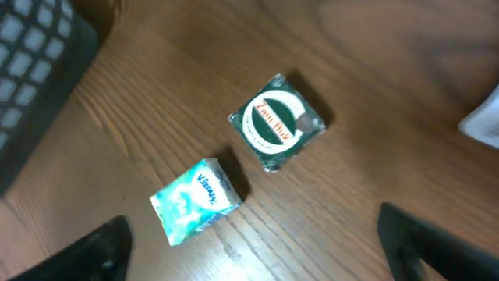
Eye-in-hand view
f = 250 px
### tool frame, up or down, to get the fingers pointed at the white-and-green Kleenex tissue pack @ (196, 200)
It's down in the gripper's frame.

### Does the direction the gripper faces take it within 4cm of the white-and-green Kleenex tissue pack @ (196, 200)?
no

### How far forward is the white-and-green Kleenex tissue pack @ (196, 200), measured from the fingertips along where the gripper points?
0.110m ahead.

